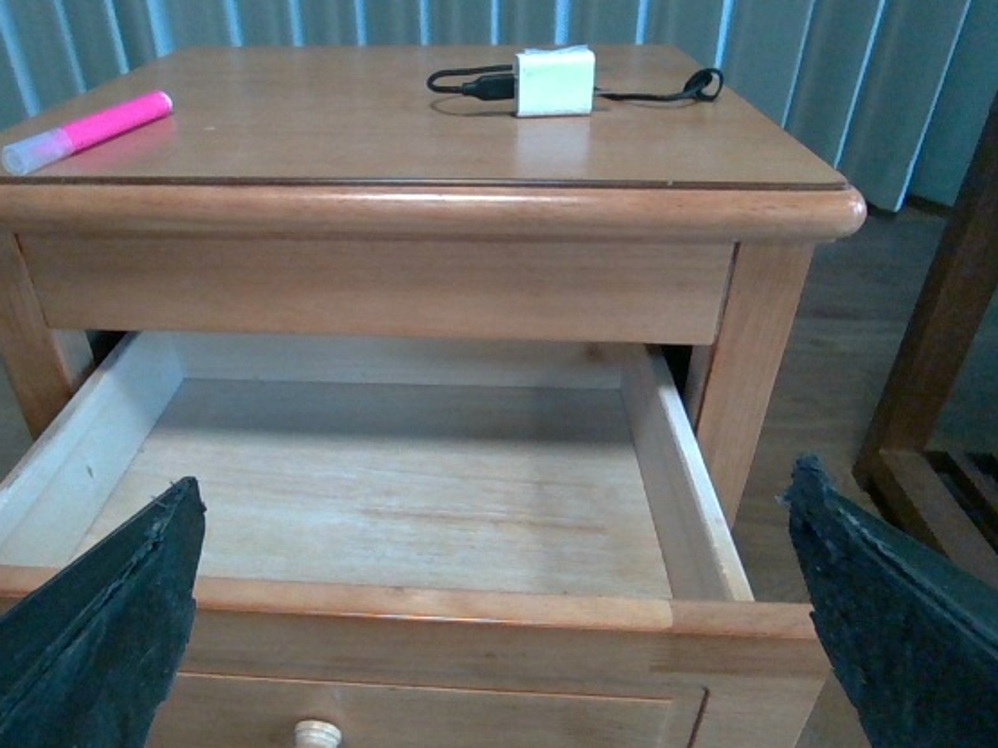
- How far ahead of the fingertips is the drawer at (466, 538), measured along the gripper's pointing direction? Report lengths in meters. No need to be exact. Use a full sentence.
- The axial distance from the jaws to the drawer at (466, 538) is 0.23m.
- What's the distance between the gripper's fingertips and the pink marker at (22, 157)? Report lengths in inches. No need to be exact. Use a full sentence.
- Right now, the pink marker at (22, 157) is 15in from the gripper tips.
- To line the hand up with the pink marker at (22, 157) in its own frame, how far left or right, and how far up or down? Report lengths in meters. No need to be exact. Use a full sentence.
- To line the gripper up with the pink marker at (22, 157) in its own frame, it should move 0.22m to the left and 0.04m down.
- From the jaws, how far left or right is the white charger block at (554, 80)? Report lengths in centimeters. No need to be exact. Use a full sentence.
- The lateral shift required before the jaws line up with the white charger block at (554, 80) is 7cm to the right.
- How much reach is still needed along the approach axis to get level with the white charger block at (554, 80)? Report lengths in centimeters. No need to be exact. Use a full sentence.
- The fingertips would come level with the white charger block at (554, 80) after a forward move of 39cm.
